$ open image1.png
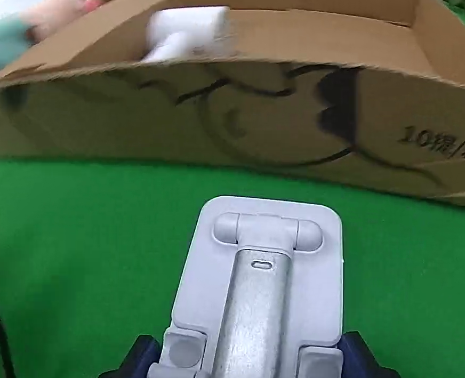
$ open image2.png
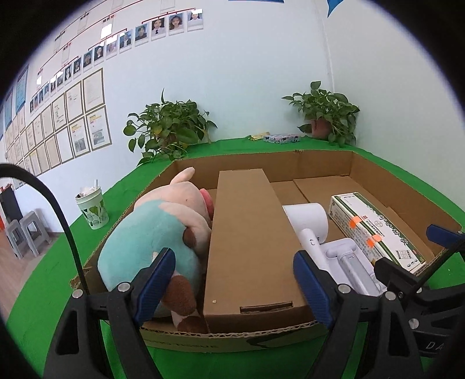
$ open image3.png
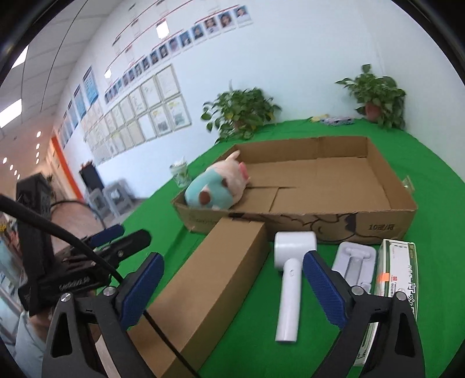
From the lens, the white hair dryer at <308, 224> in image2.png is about 8.7 inches away.
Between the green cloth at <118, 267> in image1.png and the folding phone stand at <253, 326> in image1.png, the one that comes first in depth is the folding phone stand.
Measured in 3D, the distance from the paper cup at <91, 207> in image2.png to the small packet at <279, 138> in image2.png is 37.4 inches.
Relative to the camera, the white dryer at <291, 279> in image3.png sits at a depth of 8.2 inches.
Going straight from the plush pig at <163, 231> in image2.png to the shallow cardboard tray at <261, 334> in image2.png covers 4.5 inches.
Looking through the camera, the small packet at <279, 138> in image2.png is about 37.7 inches away.
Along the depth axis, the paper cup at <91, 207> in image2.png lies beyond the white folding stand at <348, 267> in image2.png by 5.5 inches.
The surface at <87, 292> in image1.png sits 5.5 inches from the camera.
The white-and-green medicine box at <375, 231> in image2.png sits 7.3 inches from the camera.
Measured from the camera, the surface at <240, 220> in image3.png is 11.7 inches away.
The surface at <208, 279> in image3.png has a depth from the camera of 8.2 inches.
